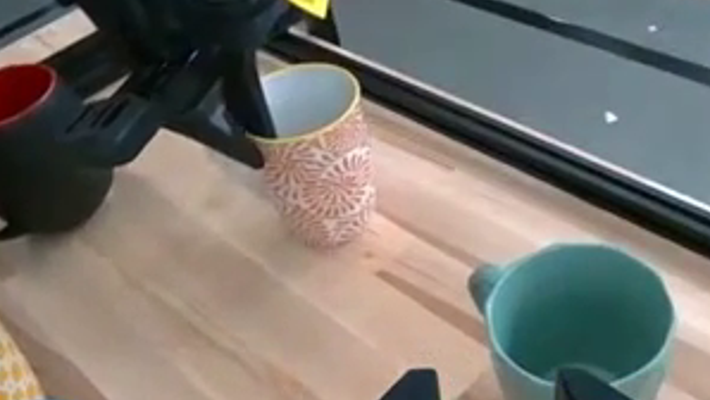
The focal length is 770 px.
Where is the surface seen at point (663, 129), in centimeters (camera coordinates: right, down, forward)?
(75.8, -17.3, 185.9)

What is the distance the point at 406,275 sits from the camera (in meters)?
0.525

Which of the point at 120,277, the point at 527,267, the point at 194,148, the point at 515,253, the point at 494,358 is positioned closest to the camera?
the point at 494,358

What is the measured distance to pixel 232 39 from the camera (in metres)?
0.433

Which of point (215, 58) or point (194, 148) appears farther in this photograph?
point (194, 148)

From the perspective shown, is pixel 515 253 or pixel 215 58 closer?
pixel 215 58

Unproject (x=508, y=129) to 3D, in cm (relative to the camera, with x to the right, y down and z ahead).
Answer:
(12.1, -5.4, 60.4)

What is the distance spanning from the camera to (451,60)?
7.496 feet

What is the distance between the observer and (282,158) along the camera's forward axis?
0.490m

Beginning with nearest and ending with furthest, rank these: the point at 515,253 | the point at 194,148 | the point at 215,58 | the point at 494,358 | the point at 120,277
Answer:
the point at 494,358 < the point at 215,58 < the point at 515,253 < the point at 120,277 < the point at 194,148

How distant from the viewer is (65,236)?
2.079ft

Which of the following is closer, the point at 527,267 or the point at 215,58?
the point at 527,267

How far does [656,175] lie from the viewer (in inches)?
68.48

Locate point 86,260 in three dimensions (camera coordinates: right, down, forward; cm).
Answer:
(-20.0, 4.7, 60.6)

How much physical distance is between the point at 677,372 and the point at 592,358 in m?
0.052

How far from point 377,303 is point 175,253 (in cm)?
17.0

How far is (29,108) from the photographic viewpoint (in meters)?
0.567

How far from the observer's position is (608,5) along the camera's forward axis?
233.8 cm

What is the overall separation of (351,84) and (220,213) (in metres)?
0.169

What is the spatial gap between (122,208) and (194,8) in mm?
272

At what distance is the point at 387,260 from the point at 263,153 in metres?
0.115

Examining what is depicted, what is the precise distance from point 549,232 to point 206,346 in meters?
0.243

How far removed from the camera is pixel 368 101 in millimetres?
689
